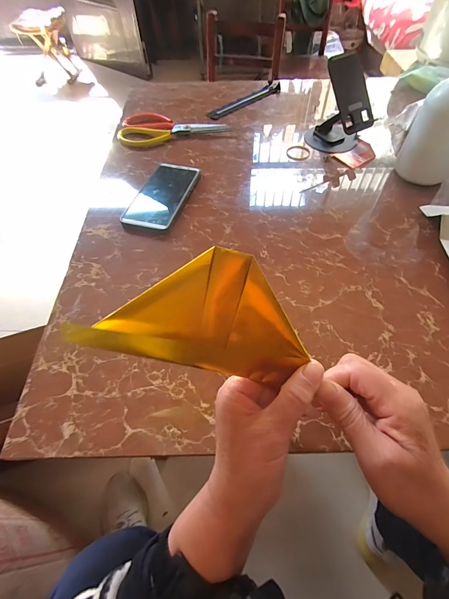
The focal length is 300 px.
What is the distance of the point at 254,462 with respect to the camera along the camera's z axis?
20.0 centimetres

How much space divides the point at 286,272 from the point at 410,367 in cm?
17.5

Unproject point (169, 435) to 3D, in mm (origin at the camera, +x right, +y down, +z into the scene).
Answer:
(-52, 129, 286)

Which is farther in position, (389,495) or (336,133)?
(336,133)

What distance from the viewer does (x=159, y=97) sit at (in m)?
0.66

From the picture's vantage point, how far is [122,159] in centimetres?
54.3

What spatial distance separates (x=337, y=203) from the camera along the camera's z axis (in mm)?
471

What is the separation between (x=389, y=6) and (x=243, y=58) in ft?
4.06

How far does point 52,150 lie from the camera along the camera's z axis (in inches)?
68.35

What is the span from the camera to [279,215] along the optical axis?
452 millimetres

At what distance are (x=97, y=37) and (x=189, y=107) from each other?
209.3 cm

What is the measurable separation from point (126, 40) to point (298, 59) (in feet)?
3.57

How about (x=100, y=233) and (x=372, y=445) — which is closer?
(x=372, y=445)

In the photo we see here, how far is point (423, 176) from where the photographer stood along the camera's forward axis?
47.8 cm

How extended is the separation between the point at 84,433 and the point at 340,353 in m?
0.27

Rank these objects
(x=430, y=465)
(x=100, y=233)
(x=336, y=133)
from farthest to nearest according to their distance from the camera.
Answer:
(x=336, y=133) → (x=100, y=233) → (x=430, y=465)

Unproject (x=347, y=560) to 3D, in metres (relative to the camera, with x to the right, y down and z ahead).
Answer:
(0.268, 0.568, 0.657)

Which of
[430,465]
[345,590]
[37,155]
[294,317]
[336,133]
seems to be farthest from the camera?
[37,155]

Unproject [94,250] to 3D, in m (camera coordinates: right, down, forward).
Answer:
(-0.180, -0.068, 0.420)

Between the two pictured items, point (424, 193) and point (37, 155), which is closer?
point (424, 193)

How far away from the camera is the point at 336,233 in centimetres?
43.3

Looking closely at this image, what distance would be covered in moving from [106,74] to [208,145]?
7.246 ft

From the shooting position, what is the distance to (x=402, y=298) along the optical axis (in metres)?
0.37
